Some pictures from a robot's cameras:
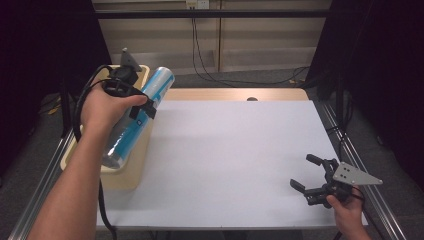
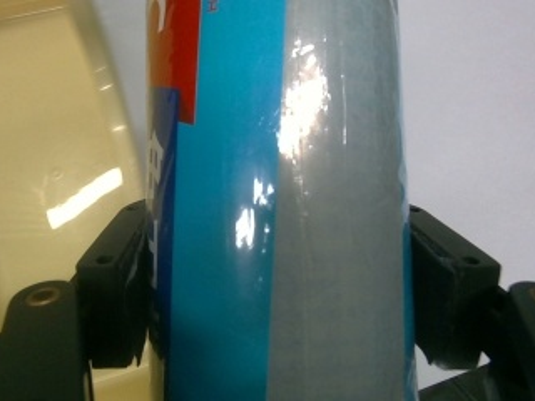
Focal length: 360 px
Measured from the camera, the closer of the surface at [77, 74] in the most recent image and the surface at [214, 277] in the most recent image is the surface at [214, 277] in the most recent image.
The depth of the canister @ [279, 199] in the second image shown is 0.063 metres.
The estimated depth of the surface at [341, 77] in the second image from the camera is 0.065 metres.
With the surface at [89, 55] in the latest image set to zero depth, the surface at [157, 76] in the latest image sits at -0.238 metres.
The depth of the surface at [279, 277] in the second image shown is 0.064 metres.
